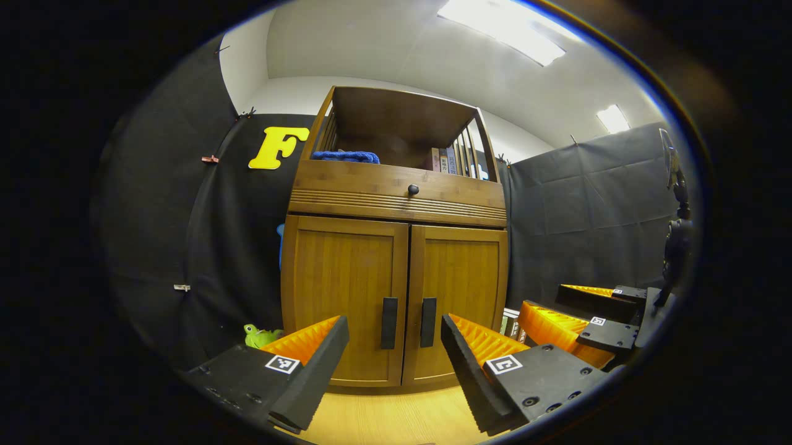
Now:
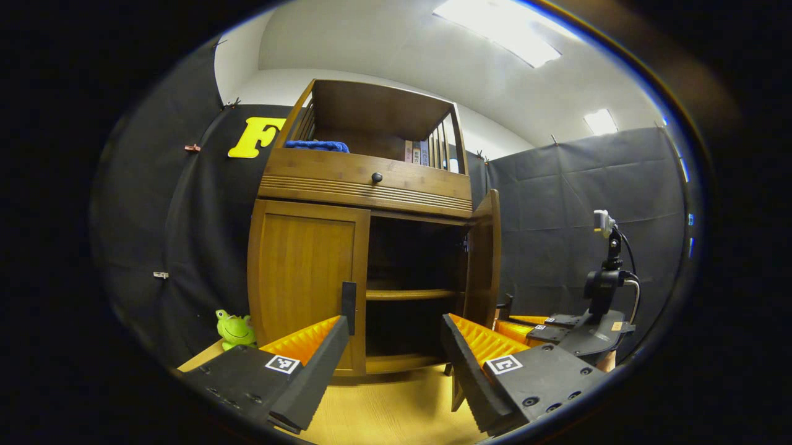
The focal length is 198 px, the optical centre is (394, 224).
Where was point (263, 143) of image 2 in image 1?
[285, 154]
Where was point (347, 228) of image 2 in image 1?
[385, 243]
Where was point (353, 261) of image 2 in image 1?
[393, 276]
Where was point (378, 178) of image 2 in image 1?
[415, 190]
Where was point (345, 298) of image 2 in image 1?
[386, 314]
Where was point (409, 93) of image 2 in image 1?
[432, 99]
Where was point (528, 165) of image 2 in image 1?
[550, 167]
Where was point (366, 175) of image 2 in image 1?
[401, 187]
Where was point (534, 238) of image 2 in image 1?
[560, 242]
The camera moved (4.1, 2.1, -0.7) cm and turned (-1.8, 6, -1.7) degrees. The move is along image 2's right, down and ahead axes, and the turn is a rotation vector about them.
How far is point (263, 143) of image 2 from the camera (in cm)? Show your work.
In image 1: (285, 154)
Lens distortion: too large to triangulate
Depth: about 77.6 cm
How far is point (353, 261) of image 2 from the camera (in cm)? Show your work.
In image 1: (393, 276)
Lens distortion: too large to triangulate
Depth: about 41.9 cm
